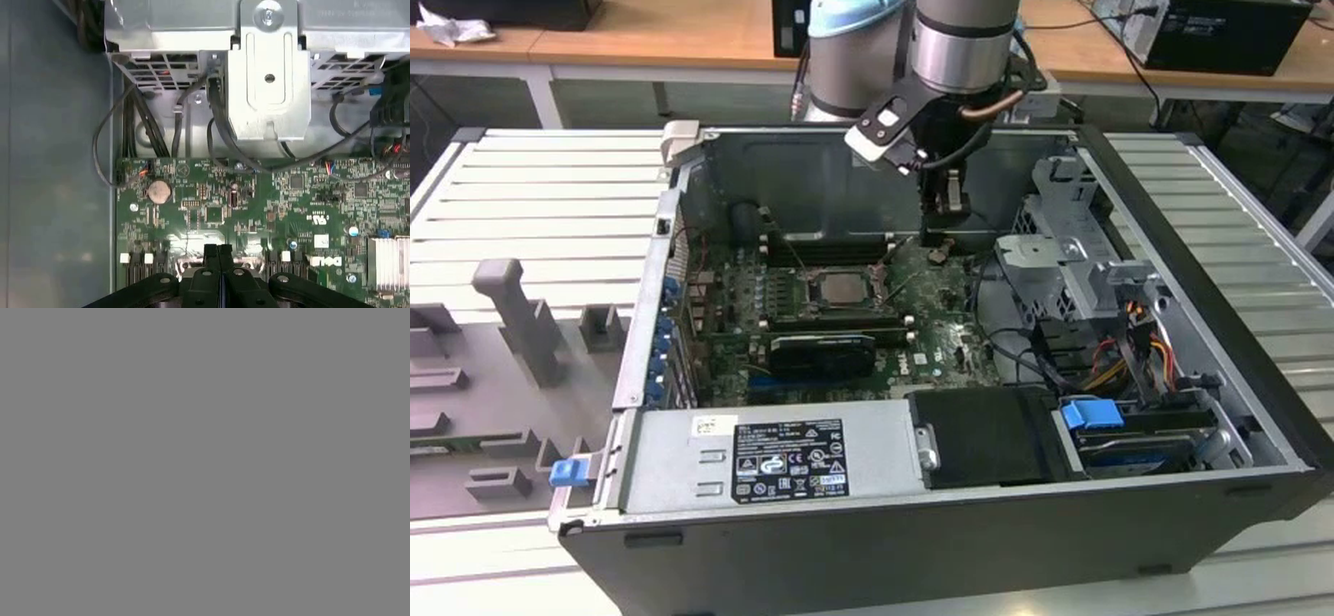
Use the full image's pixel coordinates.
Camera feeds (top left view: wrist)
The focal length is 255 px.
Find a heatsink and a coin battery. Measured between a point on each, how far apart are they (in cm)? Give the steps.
Heatsink: at (387, 259), depth ≈ 21.6 cm
Coin battery: at (158, 190), depth ≈ 22.3 cm
Gap in the image plane ≈ 20.6 cm
Depth gap = 22.3 - 21.6 = 0.7 cm
Straight-line distance = √(gap in the image plane² + depth gap²) = √(20.6² + 0.7²) = 20.6 cm
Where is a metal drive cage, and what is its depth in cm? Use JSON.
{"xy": [269, 84], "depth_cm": 14.7}
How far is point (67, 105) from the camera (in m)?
0.150
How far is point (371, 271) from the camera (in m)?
0.219
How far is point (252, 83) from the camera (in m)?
0.147
